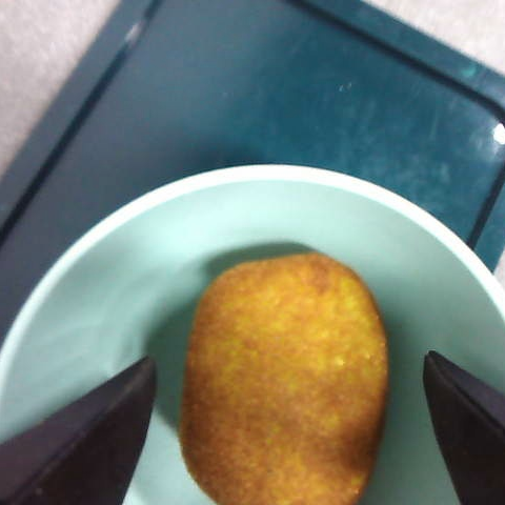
Straight-line distance, gripper fingertips to the mint-green bowl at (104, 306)?
a. 5.2 centimetres
b. 8.1 centimetres
Answer: a. 5.2 centimetres
how far left-right is the yellowish fruit relative to the hand
Answer: Left 0.3 centimetres.
